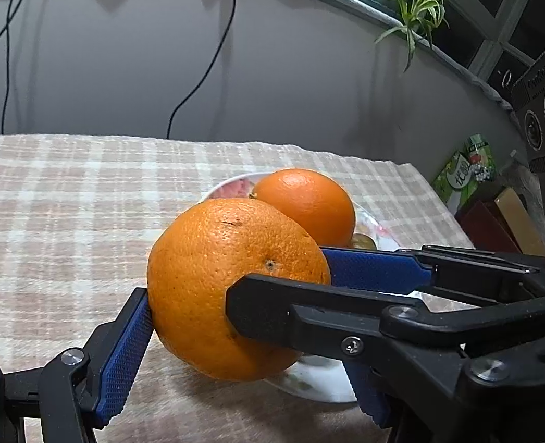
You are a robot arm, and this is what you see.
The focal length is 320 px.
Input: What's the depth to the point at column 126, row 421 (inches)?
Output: Estimated at 4.9in.
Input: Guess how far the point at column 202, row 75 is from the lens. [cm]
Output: Roughly 40.8cm.
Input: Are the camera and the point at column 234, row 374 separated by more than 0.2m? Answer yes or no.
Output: No
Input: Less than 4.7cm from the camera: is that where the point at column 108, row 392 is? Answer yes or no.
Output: No
